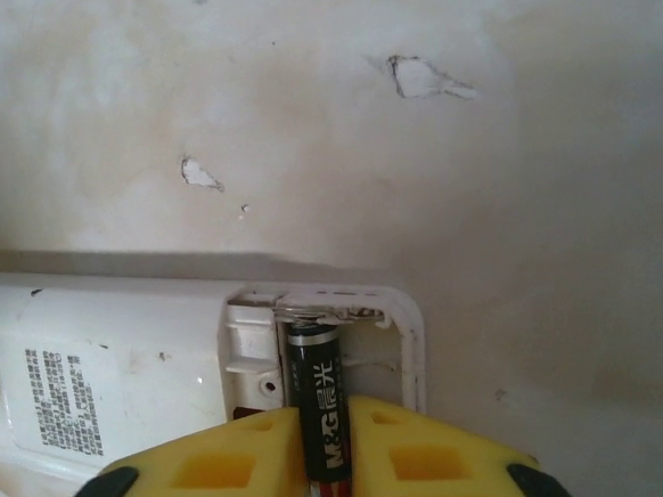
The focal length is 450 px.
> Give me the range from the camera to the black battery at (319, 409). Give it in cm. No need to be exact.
8 cm.
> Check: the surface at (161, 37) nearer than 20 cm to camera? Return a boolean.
True
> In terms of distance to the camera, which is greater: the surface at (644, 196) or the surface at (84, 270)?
The surface at (84, 270).
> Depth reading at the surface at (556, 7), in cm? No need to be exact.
7 cm.
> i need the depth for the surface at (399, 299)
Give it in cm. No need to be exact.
9 cm.
